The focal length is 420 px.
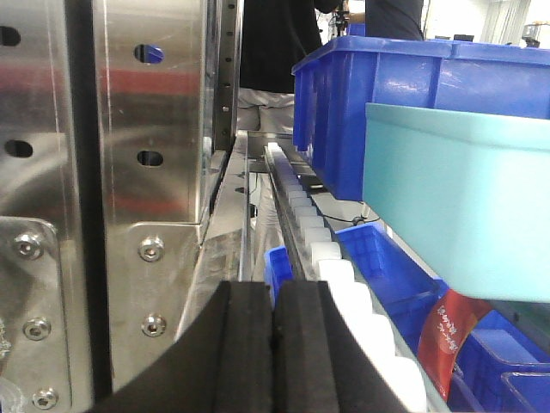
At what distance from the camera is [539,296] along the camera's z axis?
25.2 centimetres

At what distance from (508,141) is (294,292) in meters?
0.18

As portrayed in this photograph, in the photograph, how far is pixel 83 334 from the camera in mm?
253

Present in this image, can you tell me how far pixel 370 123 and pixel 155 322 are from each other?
29.0cm

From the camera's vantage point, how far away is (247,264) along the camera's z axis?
234 millimetres

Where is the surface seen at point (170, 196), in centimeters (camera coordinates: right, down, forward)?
(-5.1, 0.5, 22.9)

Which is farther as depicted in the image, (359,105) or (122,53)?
(359,105)

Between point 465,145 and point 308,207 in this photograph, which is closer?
point 465,145

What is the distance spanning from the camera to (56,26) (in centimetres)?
19.2

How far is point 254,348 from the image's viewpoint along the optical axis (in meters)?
0.09

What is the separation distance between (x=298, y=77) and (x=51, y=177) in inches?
25.36

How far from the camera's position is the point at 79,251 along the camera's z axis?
231mm

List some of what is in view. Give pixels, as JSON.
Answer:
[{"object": "person", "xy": [275, 42]}]

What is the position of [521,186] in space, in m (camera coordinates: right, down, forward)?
(0.140, -0.001, 0.233)

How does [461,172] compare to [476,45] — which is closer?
[461,172]

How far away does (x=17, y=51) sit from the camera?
0.633 ft

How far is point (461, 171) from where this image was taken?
252 mm
